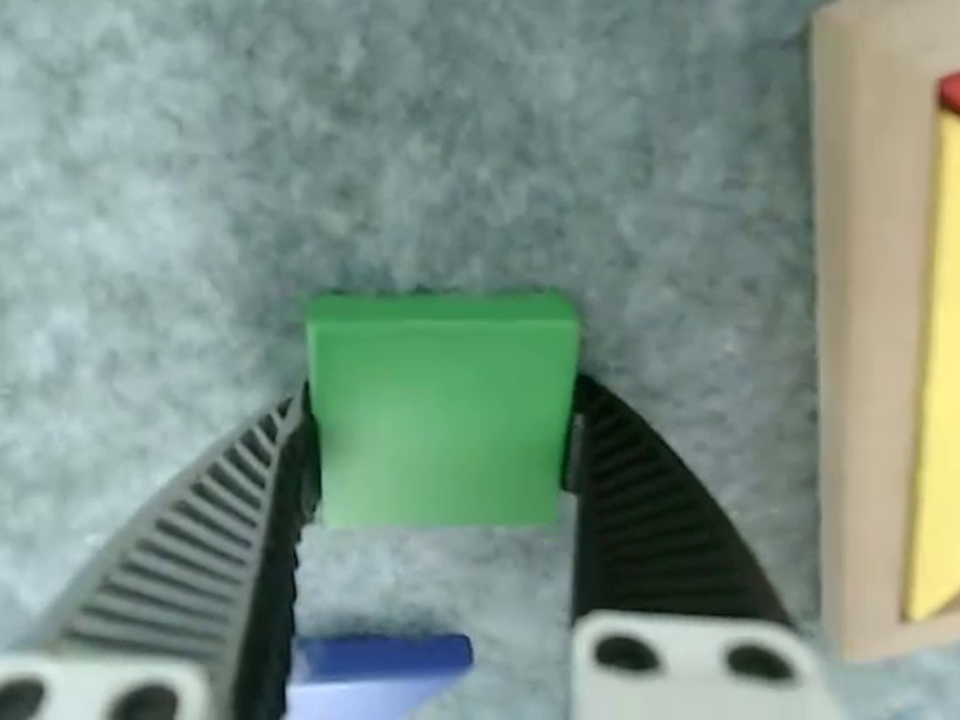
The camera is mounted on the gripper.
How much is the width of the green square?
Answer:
approx. 36 millimeters
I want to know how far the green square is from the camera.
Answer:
approx. 112 millimeters
